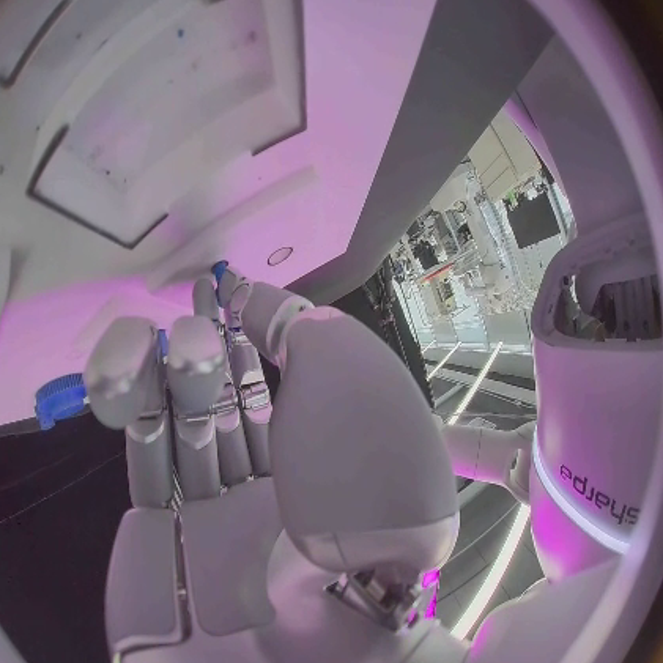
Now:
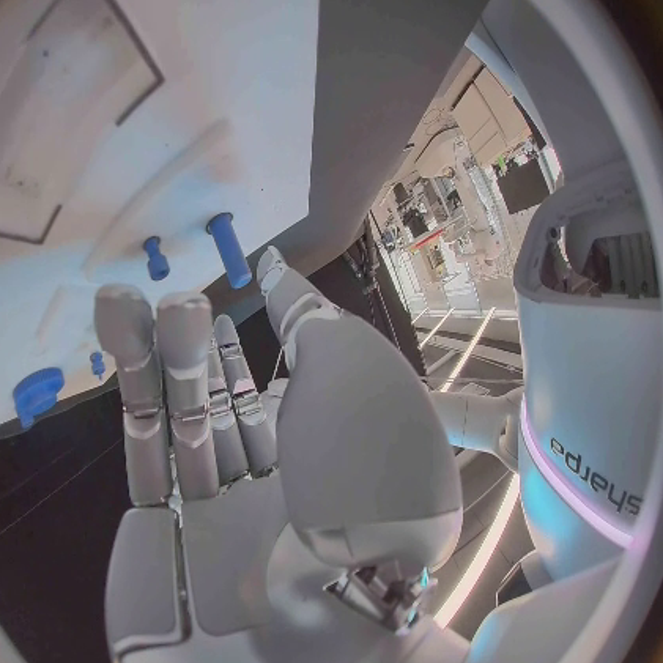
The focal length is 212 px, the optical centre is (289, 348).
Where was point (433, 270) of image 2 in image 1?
[443, 303]
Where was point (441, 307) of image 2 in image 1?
[449, 340]
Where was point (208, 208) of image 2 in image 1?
[276, 241]
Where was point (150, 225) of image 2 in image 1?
[223, 249]
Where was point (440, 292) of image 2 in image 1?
[448, 324]
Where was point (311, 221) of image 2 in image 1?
[345, 256]
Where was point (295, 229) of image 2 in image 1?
[332, 263]
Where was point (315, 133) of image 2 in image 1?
[373, 184]
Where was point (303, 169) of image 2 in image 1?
[354, 213]
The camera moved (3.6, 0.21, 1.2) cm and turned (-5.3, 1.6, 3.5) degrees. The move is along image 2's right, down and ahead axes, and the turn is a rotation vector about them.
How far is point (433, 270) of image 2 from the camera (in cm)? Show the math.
Match in image 1: (443, 303)
Lens distortion: too large to triangulate
Depth: about 286.8 cm
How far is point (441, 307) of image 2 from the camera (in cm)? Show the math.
Match in image 1: (449, 340)
Lens distortion: too large to triangulate
Depth: about 344.6 cm
